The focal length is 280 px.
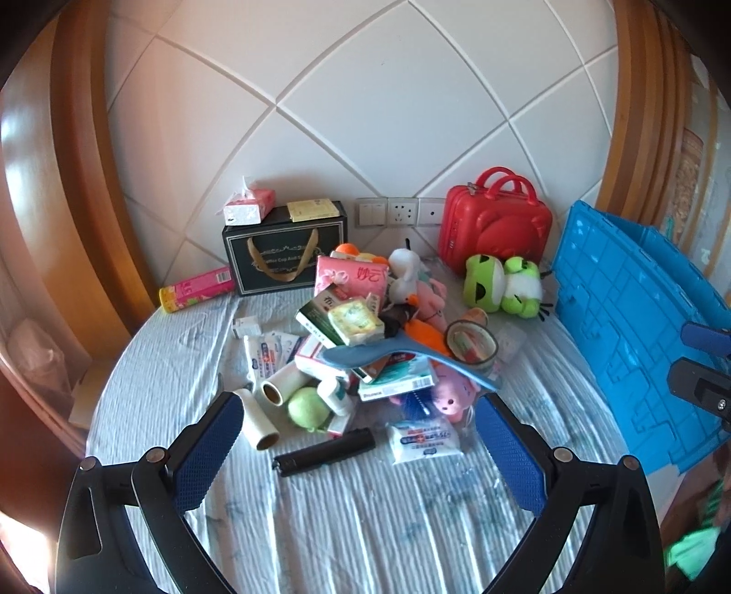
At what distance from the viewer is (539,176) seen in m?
0.68

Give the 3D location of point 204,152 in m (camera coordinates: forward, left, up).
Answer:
(0.525, 0.377, 0.388)

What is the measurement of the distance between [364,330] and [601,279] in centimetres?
49.0

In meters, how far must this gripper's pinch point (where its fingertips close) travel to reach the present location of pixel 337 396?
0.29

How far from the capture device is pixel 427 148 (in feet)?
2.01

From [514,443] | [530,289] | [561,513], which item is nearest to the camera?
[561,513]

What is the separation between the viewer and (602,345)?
41.1 cm

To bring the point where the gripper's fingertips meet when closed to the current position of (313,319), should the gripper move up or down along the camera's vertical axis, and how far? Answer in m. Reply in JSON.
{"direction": "up", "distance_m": 0.026}

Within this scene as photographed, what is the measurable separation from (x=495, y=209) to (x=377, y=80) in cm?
41.4

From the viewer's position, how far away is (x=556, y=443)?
380mm

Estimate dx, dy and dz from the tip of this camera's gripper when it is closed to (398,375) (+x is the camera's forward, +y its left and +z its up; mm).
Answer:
(265, -53, -55)

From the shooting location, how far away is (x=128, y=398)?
42.6 cm

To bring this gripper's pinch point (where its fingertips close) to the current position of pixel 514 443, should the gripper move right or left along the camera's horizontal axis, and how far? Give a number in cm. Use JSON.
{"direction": "right", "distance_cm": 5.1}

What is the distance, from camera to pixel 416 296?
486mm

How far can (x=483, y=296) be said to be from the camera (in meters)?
0.60

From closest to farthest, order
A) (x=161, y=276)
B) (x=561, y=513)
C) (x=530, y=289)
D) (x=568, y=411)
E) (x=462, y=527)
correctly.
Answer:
(x=561, y=513) < (x=462, y=527) < (x=568, y=411) < (x=530, y=289) < (x=161, y=276)

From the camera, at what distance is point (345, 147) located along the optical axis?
1.938 ft

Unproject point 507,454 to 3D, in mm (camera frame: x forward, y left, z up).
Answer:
(80, -51, -49)

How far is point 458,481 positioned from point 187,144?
0.88m

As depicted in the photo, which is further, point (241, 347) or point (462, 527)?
point (241, 347)

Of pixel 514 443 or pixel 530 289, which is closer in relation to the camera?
pixel 514 443

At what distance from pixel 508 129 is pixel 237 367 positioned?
2.940 ft

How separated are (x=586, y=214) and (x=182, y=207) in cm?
97.5

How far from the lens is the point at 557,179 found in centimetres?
68.8

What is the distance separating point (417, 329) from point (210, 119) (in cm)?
65.3

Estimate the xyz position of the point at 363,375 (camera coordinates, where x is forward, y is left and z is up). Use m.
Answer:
(0.392, -0.004, -0.088)
